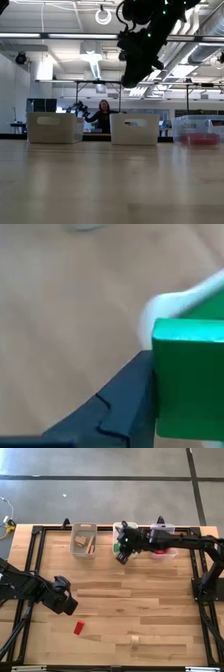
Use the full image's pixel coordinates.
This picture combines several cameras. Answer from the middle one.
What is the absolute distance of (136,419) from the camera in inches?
2.74

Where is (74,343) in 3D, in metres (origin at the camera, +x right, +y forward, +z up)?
(-0.027, 0.273, -0.005)

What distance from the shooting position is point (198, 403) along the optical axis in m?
0.091

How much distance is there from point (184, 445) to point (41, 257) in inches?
7.16

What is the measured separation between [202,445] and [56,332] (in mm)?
136

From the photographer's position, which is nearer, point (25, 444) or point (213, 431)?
point (25, 444)

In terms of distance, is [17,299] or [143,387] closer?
[143,387]

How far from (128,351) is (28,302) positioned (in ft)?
0.281

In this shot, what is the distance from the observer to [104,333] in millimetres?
273

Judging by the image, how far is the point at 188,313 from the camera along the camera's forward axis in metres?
0.240

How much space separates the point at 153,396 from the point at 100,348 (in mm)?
185

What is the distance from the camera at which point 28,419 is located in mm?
265

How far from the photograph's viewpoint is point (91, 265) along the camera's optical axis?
284mm

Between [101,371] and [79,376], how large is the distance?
16mm

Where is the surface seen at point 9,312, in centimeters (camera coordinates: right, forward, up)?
(-7.6, 28.2, 1.9)

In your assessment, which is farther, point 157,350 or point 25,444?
point 157,350

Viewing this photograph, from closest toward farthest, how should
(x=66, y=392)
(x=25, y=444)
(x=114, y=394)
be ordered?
(x=25, y=444), (x=114, y=394), (x=66, y=392)

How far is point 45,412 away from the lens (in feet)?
0.868

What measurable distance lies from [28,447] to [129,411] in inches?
1.32

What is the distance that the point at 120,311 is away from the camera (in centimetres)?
27.5

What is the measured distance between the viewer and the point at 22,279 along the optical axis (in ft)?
0.939

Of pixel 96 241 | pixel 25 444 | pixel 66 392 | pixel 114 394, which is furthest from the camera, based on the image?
pixel 96 241

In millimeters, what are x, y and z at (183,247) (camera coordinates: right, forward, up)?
(59, 282, 74)
